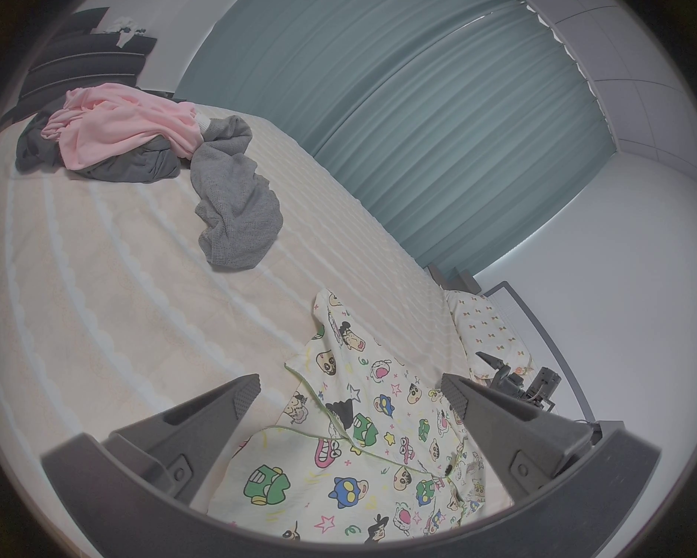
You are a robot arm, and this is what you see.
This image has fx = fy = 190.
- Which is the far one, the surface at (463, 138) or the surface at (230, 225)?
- The surface at (463, 138)
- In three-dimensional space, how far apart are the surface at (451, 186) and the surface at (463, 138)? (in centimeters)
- 36.2 centimeters
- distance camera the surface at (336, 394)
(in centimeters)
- 23.3 centimeters
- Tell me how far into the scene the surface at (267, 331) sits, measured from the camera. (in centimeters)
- 24.2 centimeters
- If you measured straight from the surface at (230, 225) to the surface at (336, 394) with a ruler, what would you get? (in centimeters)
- 26.5 centimeters
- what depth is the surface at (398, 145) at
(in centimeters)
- 116.1 centimeters
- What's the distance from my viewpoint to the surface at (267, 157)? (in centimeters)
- 58.8 centimeters
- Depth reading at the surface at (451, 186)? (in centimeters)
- 125.1 centimeters
